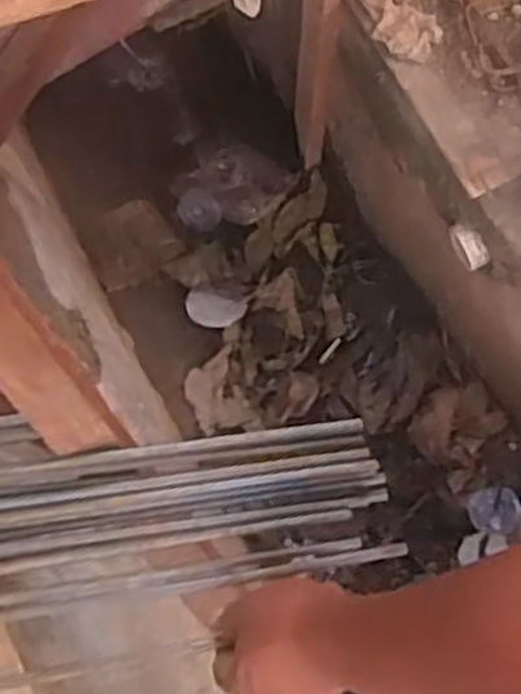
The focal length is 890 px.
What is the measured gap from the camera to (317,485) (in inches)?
26.04

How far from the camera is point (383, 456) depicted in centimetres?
165.8

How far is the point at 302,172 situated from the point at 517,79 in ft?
2.152

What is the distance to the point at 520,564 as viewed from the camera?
16.77 inches

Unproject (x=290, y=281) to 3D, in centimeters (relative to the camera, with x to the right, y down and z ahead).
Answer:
(6.3, -13.3, 178.0)

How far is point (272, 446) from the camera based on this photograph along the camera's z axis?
66.9cm

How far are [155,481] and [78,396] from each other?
8.0 centimetres

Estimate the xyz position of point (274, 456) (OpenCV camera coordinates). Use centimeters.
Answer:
(1.3, 7.4, 66.7)

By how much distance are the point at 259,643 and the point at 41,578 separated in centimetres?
18.2

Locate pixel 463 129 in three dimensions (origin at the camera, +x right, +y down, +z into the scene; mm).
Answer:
(298, -320, 1256)

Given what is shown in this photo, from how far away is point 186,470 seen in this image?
667 mm

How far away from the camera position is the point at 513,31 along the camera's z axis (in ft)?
4.199

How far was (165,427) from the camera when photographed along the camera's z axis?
1.397m

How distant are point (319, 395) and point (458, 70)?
68.9 centimetres

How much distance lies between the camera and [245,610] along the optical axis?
0.587 meters

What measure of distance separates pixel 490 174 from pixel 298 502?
728mm

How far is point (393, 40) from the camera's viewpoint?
127.5 centimetres
